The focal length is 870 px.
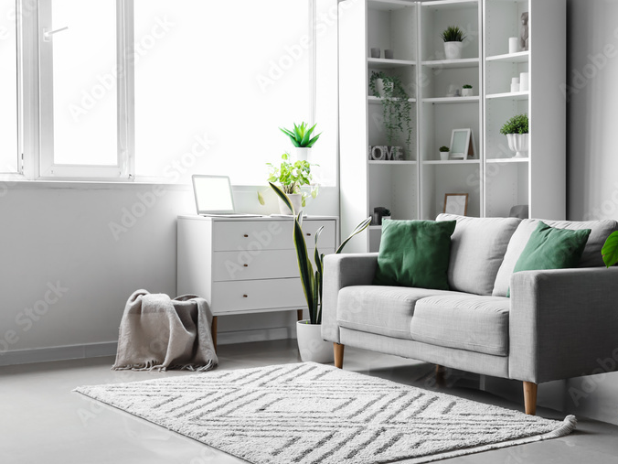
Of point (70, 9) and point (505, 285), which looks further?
point (70, 9)

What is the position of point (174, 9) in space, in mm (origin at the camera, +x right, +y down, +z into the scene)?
(-866, -1431, 5658)

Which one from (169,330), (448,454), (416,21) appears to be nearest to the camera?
(448,454)

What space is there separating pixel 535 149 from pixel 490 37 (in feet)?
2.83

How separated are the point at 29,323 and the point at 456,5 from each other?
3.48m

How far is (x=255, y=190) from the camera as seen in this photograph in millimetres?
5748

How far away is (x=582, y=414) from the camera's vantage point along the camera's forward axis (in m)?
3.60

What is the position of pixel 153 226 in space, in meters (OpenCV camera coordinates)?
(-0.96, -0.03, 5.43)

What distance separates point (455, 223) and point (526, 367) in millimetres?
1334

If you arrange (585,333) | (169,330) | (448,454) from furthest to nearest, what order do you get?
(169,330) > (585,333) > (448,454)

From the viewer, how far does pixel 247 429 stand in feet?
10.9

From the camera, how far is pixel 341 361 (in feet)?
15.2

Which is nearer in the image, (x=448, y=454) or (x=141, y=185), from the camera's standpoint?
(x=448, y=454)

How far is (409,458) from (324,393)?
105 centimetres

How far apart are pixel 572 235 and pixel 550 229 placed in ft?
0.56

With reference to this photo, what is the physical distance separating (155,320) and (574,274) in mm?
2356

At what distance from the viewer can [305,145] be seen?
5.81 meters

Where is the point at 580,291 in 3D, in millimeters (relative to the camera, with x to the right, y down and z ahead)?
(1107, 243, 3493)

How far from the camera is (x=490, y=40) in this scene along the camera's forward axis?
570 centimetres

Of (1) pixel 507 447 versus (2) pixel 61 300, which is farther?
(2) pixel 61 300

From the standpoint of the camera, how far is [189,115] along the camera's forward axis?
5.73m

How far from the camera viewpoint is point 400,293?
4144 millimetres

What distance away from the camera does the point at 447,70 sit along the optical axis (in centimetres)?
616
